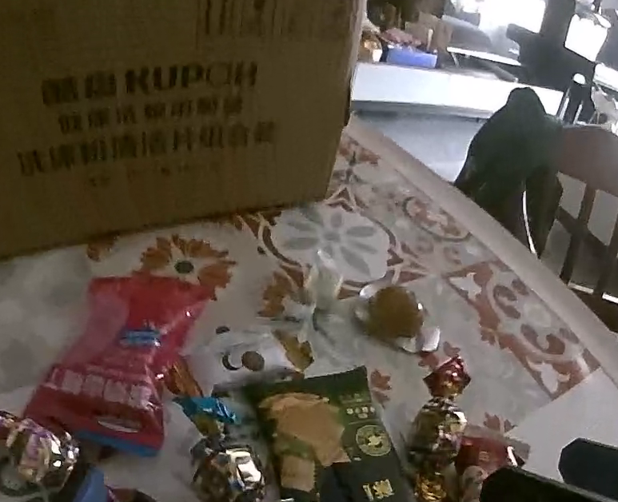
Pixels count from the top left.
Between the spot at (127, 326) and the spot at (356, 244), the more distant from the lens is the spot at (356, 244).
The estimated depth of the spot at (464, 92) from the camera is 102.3 in.
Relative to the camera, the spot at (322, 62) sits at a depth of 9.7 in.
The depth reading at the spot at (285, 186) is 11.4 in.
